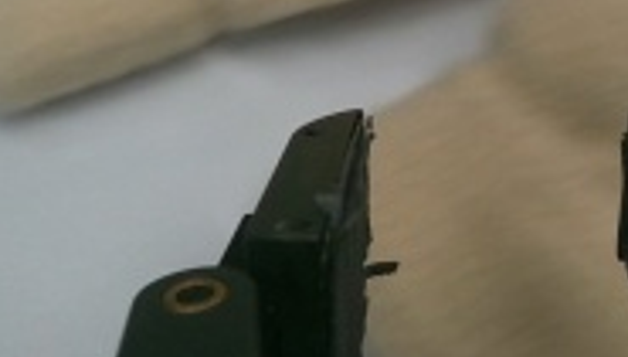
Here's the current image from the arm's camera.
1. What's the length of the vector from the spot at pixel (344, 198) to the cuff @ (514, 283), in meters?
0.073 meters
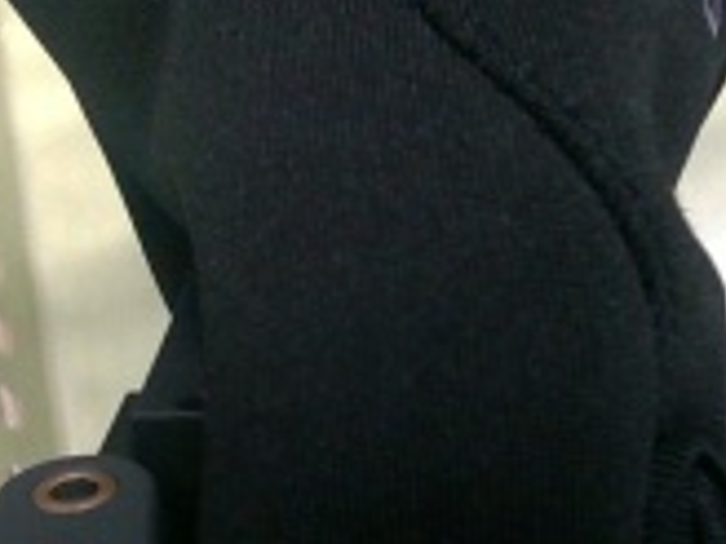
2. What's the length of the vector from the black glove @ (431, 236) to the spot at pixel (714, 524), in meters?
0.033 meters
